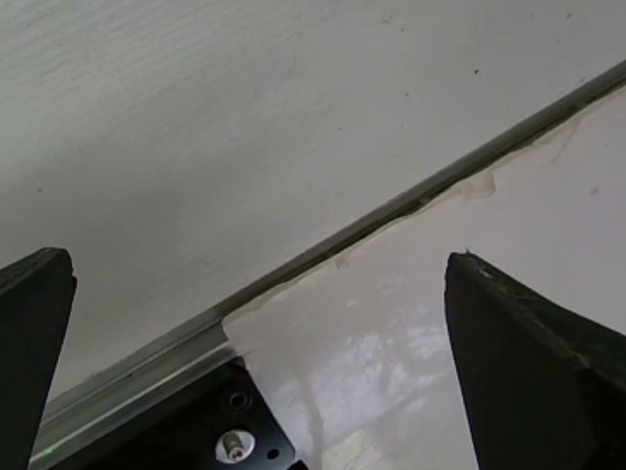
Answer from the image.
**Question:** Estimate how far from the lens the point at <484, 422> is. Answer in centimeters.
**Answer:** 13 centimeters.

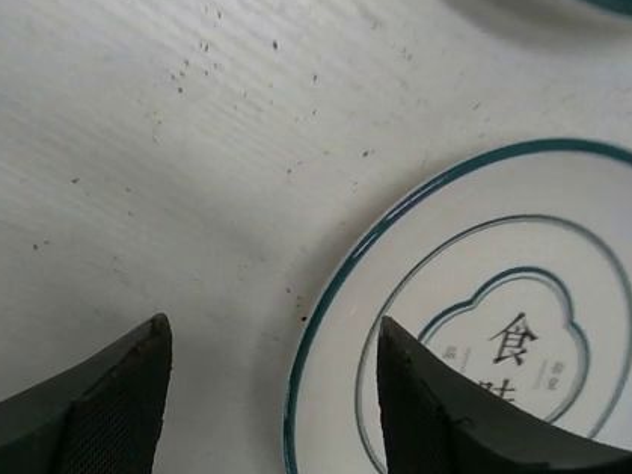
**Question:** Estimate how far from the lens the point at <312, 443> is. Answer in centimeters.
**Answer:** 23 centimeters.

